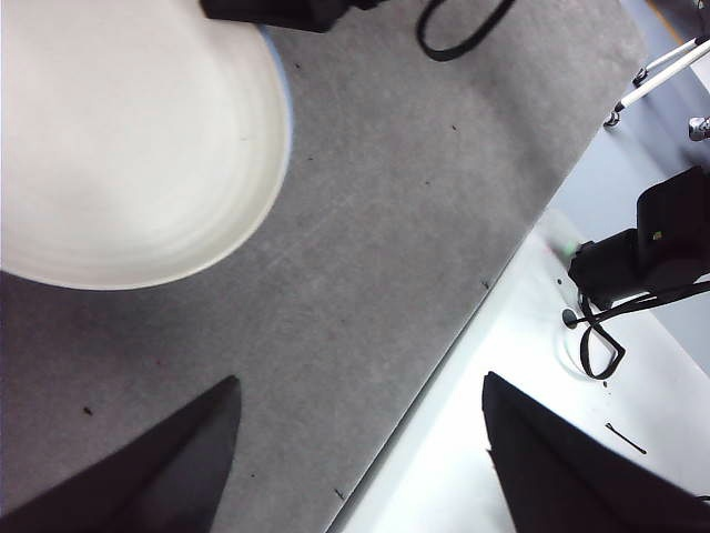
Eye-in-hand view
**Question:** Which way to the white plate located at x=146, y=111 from the tool tip, left or right?
**Answer:** left

**Question:** How much does the wrist need to advance for the fingertips to be even with the white plate? (Unit: cm) Number only.
**Answer:** 16

**Question:** how much up/down does the arm need to go, in the gripper's own frame, to face the white plate straight on
(Unit: cm) Number only. Use signs: + is up.
**Answer:** 6

